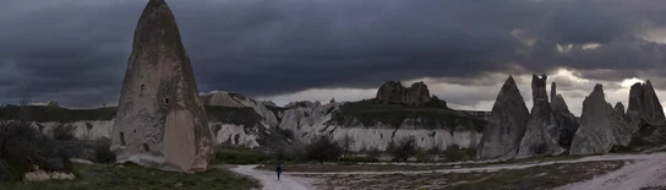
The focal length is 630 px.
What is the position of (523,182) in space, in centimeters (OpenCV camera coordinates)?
(698, 319, 2289)

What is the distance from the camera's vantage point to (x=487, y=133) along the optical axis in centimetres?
6773

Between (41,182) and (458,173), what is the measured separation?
71.8 ft

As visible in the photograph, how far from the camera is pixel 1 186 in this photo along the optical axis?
19.4m

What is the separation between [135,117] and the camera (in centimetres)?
4185

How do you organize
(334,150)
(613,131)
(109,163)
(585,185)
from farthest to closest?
(334,150), (613,131), (109,163), (585,185)

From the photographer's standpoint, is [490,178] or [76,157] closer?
[490,178]

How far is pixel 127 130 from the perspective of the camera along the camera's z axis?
42.0 meters

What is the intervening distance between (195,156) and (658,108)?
53902mm

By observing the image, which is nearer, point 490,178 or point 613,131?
point 490,178

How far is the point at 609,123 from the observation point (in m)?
55.1

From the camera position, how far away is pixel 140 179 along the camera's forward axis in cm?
2938

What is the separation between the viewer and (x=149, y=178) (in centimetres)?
3124

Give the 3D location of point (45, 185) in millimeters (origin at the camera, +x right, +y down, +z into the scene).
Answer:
(-9550, 3014, 20892)

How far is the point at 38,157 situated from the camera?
23563mm

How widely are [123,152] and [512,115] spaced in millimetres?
41604

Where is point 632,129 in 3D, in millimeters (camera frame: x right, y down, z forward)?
(30357, 3477, 63251)

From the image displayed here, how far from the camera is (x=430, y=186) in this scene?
92.5 feet

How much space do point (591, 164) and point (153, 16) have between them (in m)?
30.2

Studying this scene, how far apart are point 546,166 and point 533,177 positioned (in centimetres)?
747

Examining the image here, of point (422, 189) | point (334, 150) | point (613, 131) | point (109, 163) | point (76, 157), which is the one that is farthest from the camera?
point (334, 150)

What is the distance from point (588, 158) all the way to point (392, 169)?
14.0 meters

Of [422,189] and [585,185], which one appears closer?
[585,185]
